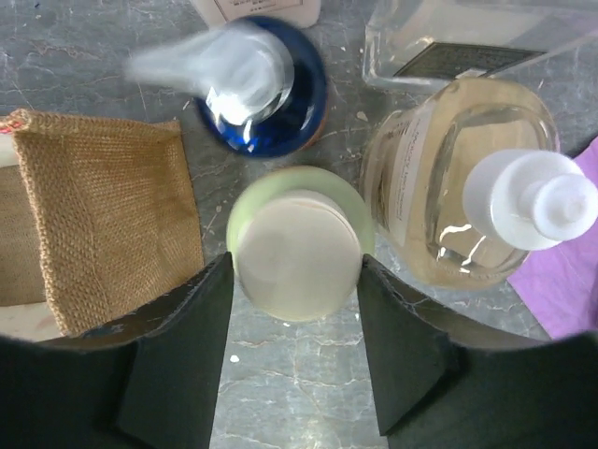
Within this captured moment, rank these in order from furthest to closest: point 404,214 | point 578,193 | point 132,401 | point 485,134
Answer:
point 404,214 → point 485,134 → point 578,193 → point 132,401

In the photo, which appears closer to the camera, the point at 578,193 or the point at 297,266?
the point at 578,193

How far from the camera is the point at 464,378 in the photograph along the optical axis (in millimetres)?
56

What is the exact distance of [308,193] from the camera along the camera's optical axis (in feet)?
0.477

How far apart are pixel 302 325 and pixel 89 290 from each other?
189mm

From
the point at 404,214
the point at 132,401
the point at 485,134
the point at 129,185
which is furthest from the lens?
the point at 129,185

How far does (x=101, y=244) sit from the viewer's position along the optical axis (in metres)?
0.160

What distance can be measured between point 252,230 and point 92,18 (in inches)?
9.50

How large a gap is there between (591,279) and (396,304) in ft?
0.961

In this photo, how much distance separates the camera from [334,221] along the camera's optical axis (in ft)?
0.427

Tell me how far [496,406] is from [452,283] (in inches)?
4.15

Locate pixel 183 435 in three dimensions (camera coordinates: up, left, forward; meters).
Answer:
(-0.051, 0.028, 0.087)

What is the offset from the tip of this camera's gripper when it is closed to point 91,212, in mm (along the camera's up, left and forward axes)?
(22, 88, 6)

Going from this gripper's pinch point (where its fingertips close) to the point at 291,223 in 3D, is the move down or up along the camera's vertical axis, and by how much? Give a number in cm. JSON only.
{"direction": "up", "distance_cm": 1.8}

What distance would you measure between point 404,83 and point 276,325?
0.216 metres

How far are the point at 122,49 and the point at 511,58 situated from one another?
0.836 feet

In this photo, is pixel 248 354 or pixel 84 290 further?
pixel 248 354

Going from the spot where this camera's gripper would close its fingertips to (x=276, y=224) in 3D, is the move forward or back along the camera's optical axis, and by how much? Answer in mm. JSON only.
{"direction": "back", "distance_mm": 18}

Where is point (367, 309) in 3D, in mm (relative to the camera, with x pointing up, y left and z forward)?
(-29, -24, 129)

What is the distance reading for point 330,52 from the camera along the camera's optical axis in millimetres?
266

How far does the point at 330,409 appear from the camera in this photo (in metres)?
0.321

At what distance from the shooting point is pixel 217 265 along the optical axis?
0.131 metres

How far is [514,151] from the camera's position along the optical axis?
112 millimetres

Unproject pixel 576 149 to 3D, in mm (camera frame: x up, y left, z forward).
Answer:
(59, -214, 278)

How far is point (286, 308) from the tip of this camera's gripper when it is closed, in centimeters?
1.9

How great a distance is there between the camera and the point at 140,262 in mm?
189

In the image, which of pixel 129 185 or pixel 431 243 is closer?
pixel 431 243
